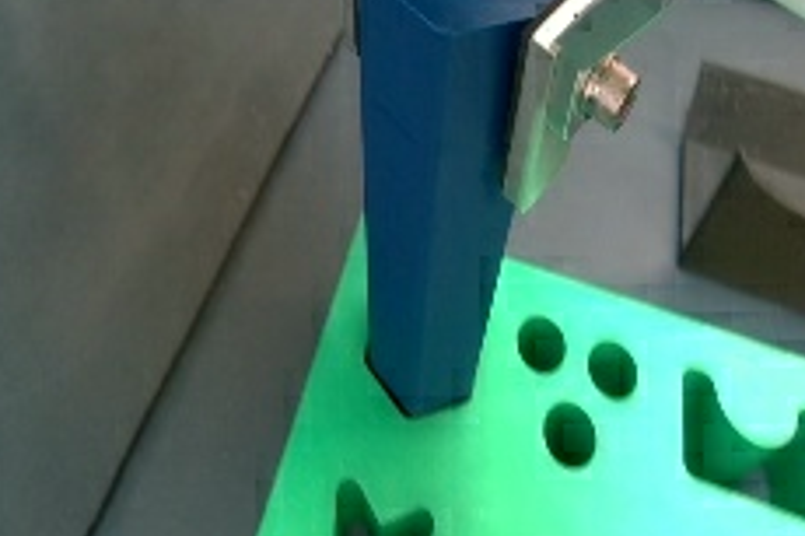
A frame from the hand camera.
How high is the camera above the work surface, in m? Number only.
0.268
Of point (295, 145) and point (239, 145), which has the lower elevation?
point (295, 145)
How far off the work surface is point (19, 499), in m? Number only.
0.031
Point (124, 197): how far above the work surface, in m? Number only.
0.050
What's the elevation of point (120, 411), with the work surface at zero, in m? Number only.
0.016
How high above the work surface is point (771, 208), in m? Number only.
0.056
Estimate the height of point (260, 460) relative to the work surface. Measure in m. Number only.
0.000
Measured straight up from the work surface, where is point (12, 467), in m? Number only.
0.037
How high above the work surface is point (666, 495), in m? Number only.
0.051
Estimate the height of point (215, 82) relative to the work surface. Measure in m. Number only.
0.044
